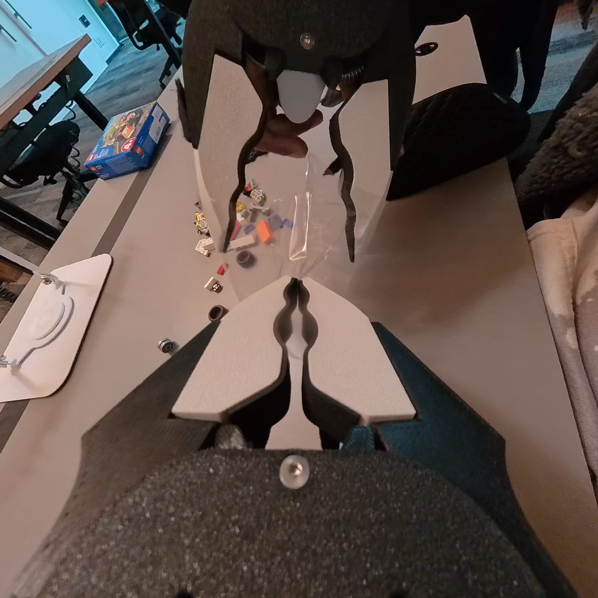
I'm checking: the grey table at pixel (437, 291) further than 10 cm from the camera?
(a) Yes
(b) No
(a) Yes
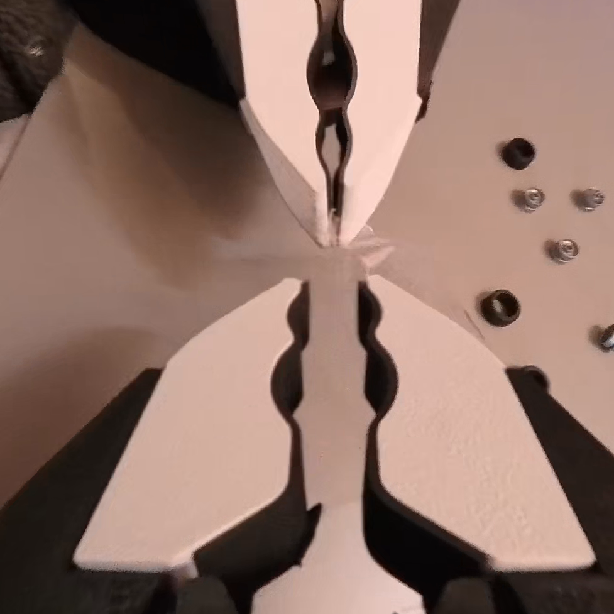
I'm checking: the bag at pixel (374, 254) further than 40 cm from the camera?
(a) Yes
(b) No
(b) No
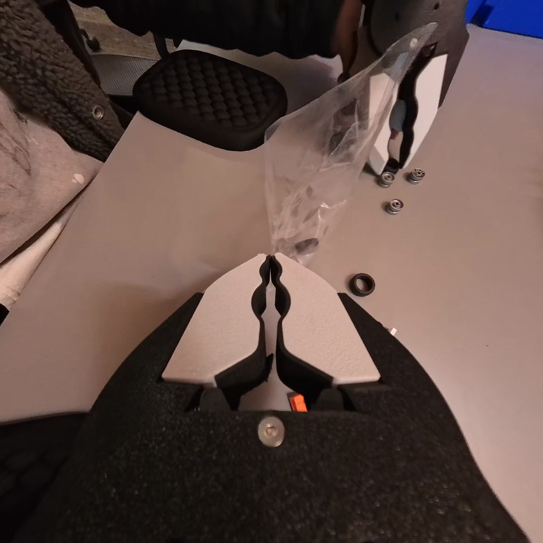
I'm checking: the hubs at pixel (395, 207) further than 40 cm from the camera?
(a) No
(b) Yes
(a) No
